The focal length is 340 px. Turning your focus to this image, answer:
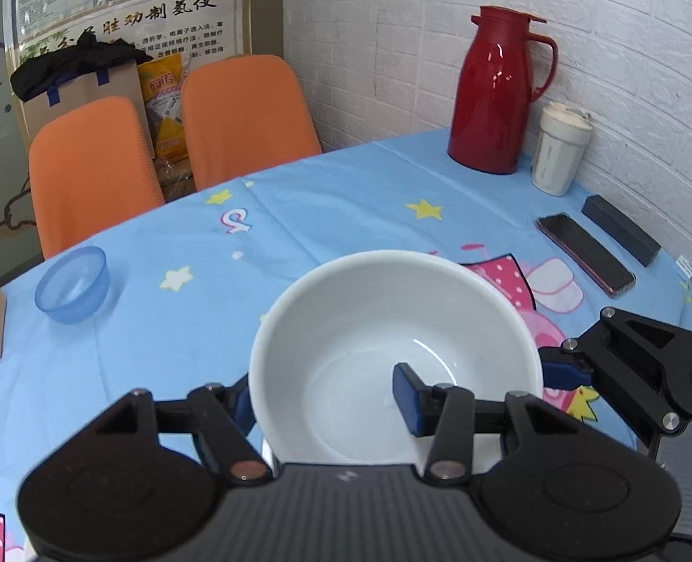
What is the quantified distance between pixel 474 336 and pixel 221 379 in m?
0.20

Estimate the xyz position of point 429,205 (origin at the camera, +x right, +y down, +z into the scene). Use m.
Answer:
(0.111, -0.101, 0.437)

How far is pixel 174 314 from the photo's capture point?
297 millimetres

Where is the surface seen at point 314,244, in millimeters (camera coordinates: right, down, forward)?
(-34, -40, 372)

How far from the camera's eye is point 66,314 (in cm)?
25.0

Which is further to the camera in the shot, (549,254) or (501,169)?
(501,169)

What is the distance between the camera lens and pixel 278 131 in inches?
35.07

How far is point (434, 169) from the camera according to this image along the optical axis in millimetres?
520

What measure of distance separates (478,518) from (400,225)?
14.72 inches

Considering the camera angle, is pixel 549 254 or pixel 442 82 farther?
pixel 442 82

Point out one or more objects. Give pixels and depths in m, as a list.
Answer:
- phone (584, 254): 0.358 m
- red thermos (495, 90): 0.439 m
- dark box (619, 228): 0.388 m
- white cup (560, 147): 0.422 m
- small blue bowl (72, 284): 0.311 m
- white bowl (385, 331): 0.151 m

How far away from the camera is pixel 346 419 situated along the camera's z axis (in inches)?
5.25

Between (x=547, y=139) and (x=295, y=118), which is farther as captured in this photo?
(x=295, y=118)

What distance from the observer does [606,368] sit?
0.307 ft

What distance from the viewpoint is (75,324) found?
0.916 ft

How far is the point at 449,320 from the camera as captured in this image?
0.14 metres

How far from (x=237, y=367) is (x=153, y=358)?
8.2cm

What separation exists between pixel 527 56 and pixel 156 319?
24.50 inches
